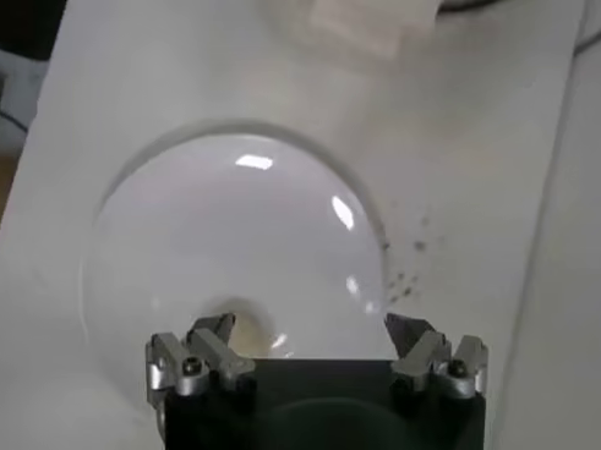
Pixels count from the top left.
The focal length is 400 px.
How far does the plate near (225,231) lie from the point of view of this shot?
=> Estimated at 16.9 in.
From the baozi near (244,328), how far is the spot at pixel (94,43)?
=> I'd say 13.4 in.
I wonder if the spot at pixel (94,43) is further away from the camera than the spot at pixel (493,427).
=> No.
